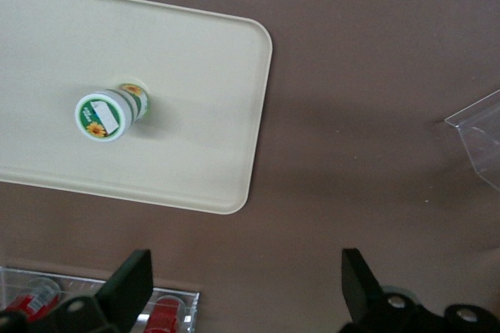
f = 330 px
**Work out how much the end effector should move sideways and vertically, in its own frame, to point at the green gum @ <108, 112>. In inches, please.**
left 6.3 in, up 2.3 in

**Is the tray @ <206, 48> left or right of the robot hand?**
left

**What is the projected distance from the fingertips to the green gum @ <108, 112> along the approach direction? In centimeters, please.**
around 19.5 cm

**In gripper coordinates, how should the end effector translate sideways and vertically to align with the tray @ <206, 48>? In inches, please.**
left 2.7 in, up 5.3 in

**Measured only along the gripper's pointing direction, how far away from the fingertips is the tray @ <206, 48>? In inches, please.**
around 10.5 in

